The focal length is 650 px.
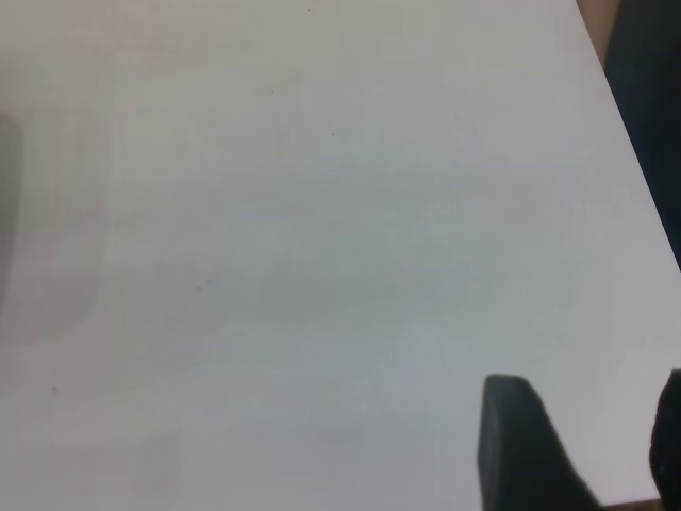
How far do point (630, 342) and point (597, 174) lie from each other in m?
0.14

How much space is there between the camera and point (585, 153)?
513mm

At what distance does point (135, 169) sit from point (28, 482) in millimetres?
230

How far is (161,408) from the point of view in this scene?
0.41 metres

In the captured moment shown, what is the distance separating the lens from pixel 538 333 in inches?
17.54

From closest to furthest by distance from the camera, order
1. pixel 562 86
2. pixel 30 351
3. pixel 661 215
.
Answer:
pixel 30 351
pixel 661 215
pixel 562 86

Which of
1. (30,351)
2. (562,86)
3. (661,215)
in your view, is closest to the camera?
(30,351)

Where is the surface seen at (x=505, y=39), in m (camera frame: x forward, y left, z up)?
(0.565, -0.148, 0.192)

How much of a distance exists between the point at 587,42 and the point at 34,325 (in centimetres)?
49.7

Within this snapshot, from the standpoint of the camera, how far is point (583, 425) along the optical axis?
0.42 meters

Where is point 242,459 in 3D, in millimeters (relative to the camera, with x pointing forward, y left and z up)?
(403, 57, -123)

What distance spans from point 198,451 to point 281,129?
25.4 cm

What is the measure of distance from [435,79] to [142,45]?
0.818 feet

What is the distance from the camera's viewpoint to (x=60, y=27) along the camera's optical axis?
558 millimetres

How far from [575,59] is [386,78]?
16.3 centimetres

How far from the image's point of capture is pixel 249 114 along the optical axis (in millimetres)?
523

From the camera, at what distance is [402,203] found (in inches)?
19.24

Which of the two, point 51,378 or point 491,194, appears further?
point 491,194

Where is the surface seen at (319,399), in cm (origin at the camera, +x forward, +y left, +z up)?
(42.0, 1.0, -9.0)

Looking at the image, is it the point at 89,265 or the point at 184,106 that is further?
the point at 184,106

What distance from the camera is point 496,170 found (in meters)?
0.50

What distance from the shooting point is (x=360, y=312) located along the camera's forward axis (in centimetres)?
44.8

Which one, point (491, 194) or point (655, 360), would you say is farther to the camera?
point (491, 194)
